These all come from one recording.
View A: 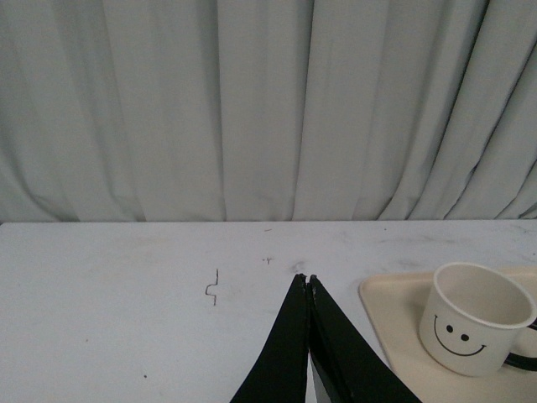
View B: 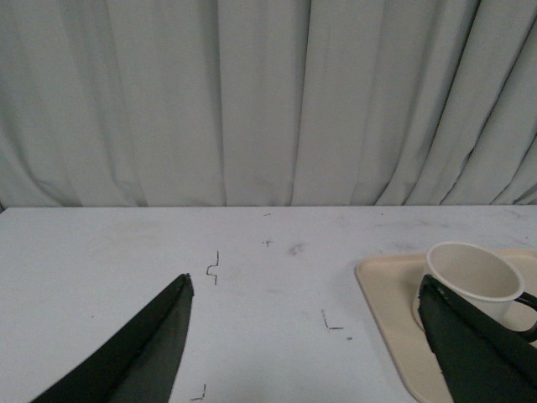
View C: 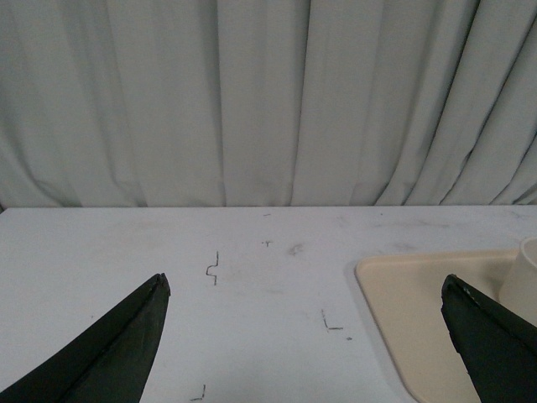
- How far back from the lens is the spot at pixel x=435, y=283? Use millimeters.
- Depth: 458 mm.
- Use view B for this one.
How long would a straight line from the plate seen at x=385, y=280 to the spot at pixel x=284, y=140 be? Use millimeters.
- I get 258 mm.
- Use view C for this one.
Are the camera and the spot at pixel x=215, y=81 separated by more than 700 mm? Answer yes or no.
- no
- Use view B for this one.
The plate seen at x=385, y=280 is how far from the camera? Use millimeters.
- Somewhere near 461 mm.
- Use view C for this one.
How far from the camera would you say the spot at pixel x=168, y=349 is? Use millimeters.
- 365 mm from the camera.
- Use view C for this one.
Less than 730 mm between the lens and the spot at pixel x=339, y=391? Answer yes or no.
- yes
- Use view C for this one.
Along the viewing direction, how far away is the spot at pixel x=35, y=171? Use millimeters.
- I'd say 558 mm.
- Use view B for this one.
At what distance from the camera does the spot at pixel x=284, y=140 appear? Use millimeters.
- Estimated at 532 mm.
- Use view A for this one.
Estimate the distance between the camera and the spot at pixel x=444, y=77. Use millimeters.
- 463 mm or so.
